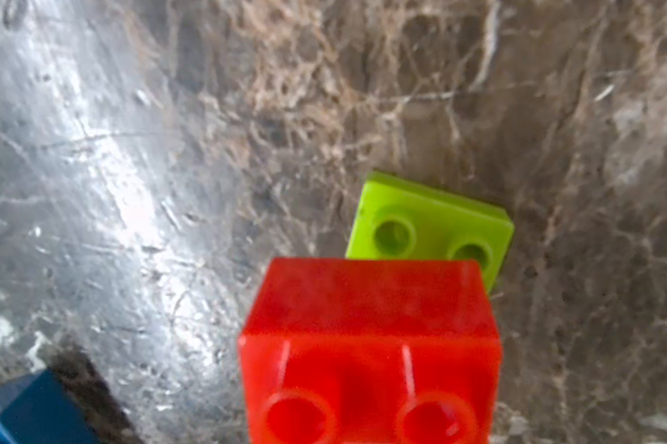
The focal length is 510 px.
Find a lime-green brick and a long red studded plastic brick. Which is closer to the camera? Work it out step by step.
Lime-green brick: at (415, 222), depth ~ 10.4 cm
Long red studded plastic brick: at (370, 353), depth ~ 6.2 cm
Depths: 6.2 < 10.4
Answer: long red studded plastic brick
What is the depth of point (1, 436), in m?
0.117
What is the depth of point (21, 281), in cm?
12.3
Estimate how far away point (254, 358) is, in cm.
6.3
